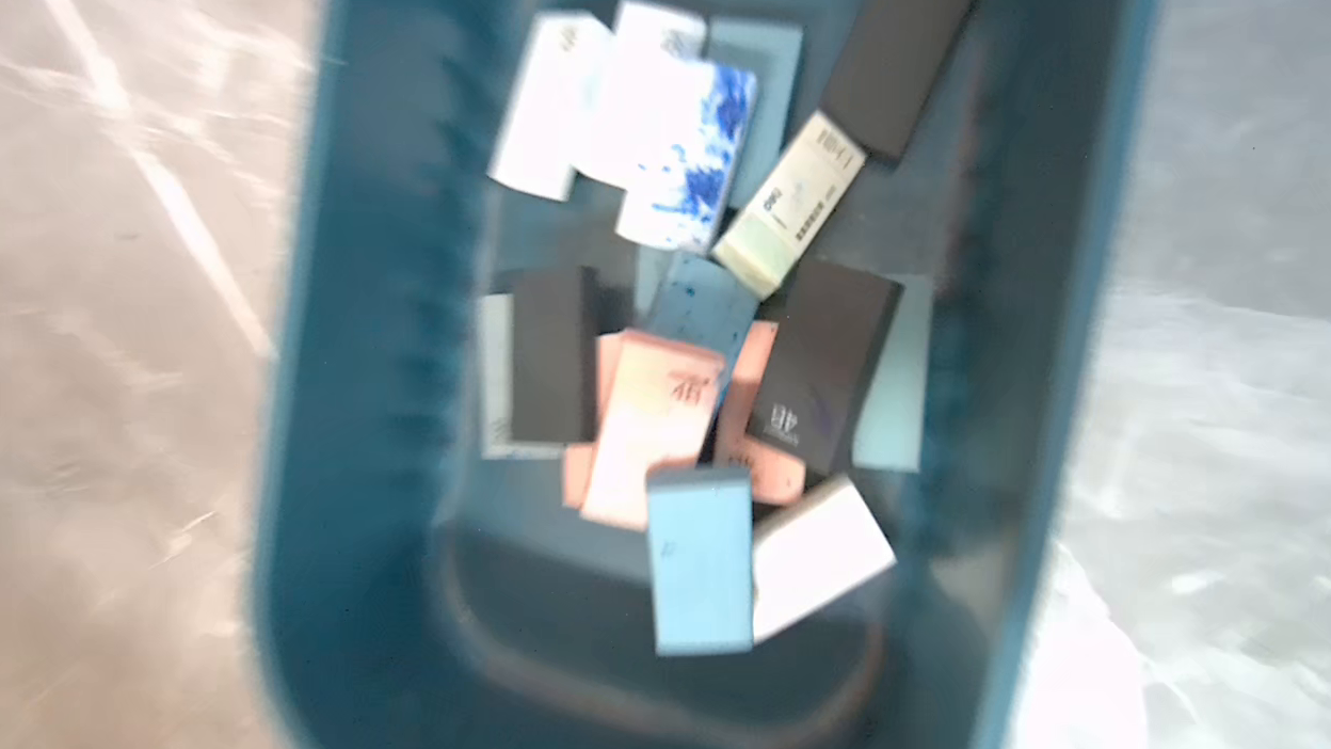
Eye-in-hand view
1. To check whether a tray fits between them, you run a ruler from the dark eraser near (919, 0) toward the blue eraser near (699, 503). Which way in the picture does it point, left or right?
left
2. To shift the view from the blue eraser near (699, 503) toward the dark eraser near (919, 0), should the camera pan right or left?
right
